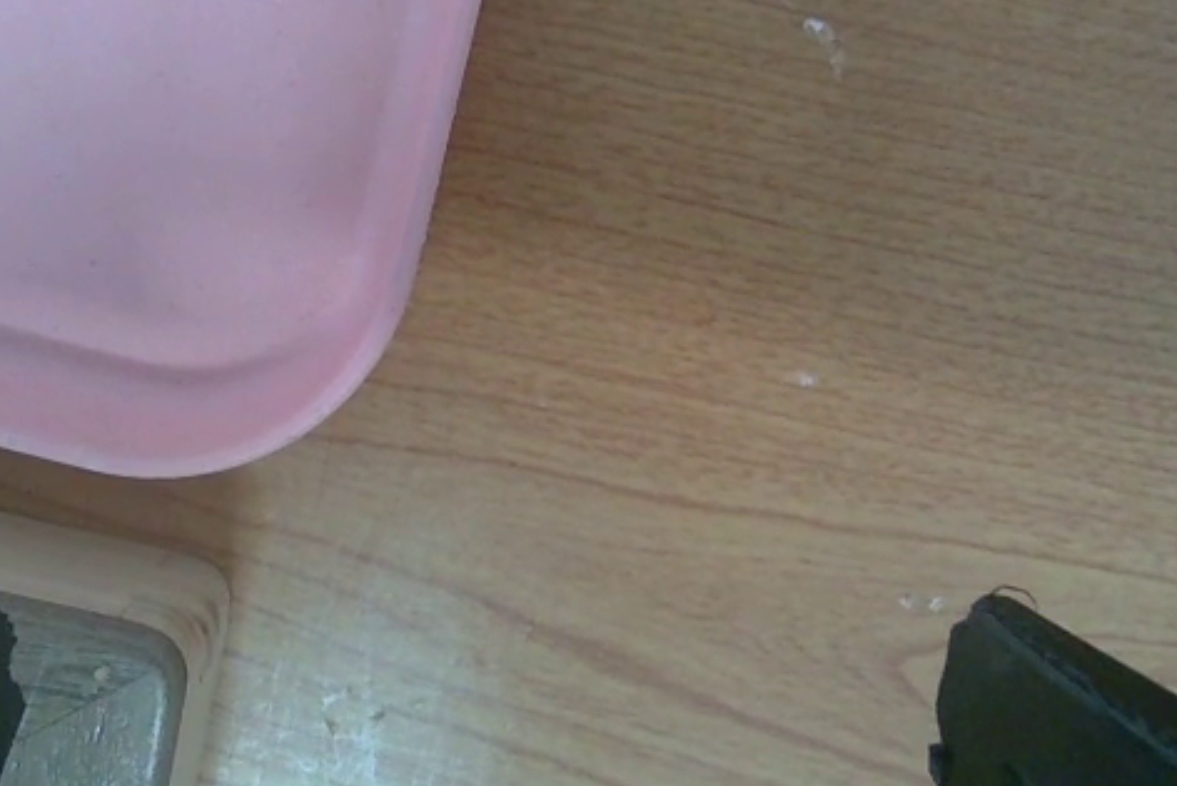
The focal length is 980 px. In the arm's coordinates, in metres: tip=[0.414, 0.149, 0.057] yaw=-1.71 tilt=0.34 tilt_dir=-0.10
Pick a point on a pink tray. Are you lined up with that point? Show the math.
Pink tray: pixel (76, 1)
Spot straight below the gripper: (489, 494)
Offset right in the image ≈ -0.056 m
Offset up in the image ≈ 0.068 m
Image right, in the arm's axes = (cos(yaw), sin(yaw)) = (cos(-1.71), sin(-1.71)) = (-0.139, -0.990)
Image up, in the arm's axes = (-sin(yaw), cos(yaw)) = (0.990, -0.139)
Move = offset right × image right + offset up × image up = -0.056 × (-0.139, -0.990) + 0.068 × (0.990, -0.139) = (0.075, 0.046) m
New position = tip + move = (0.414, 0.149) + (0.075, 0.046) = (0.489, 0.195) m
Length of the move = √(0.075² + 0.046²) = 0.088 m
Lined up (within 0.02 m)? 0.088 ≥ 0.02, so no
